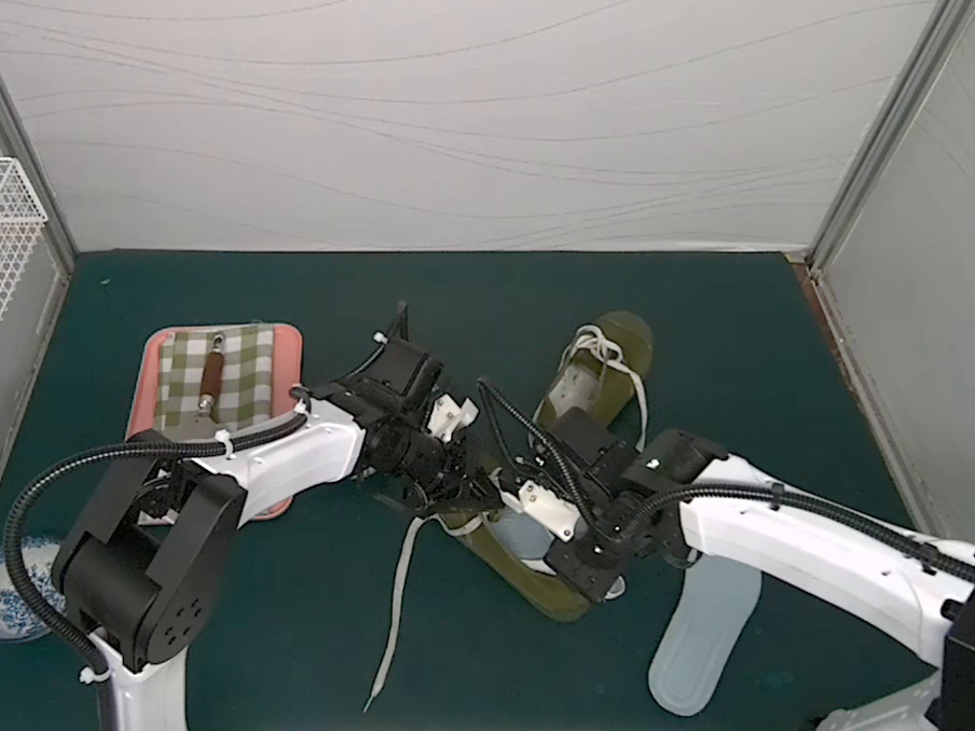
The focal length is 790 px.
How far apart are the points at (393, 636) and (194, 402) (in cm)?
40.1
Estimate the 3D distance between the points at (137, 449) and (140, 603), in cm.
9.8
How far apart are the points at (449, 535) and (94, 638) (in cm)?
45.0
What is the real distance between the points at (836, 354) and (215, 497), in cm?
96.4
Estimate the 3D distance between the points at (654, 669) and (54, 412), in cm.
80.3
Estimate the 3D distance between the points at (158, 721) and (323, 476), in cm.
21.7
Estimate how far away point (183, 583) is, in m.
0.492
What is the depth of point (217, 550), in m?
0.499
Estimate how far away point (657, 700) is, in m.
0.818
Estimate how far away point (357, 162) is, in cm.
114.2
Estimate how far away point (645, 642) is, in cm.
85.6
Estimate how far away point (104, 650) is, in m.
0.532
